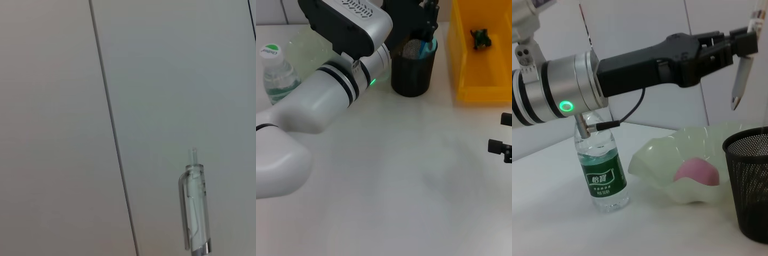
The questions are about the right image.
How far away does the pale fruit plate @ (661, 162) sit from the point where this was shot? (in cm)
It's roughly 57.2 centimetres from the lens.
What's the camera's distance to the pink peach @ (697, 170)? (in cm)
46.2 centimetres.
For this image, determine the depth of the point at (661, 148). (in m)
The point at (661, 148) sits about 0.585 metres away.
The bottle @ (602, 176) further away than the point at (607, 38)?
no
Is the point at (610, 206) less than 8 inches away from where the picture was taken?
no
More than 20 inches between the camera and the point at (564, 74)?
no
